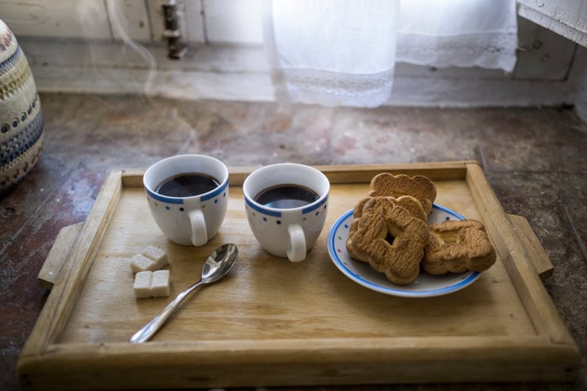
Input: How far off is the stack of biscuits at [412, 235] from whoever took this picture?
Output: 61.6 centimeters
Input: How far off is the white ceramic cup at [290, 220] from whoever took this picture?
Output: 61.7 centimeters
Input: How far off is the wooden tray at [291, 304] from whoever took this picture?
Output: 61.0 centimeters
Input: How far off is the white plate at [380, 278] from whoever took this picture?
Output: 61.9 centimeters
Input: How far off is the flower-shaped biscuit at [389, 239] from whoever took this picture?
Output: 63.3 centimeters
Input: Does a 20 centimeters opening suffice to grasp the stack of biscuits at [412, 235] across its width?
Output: Yes
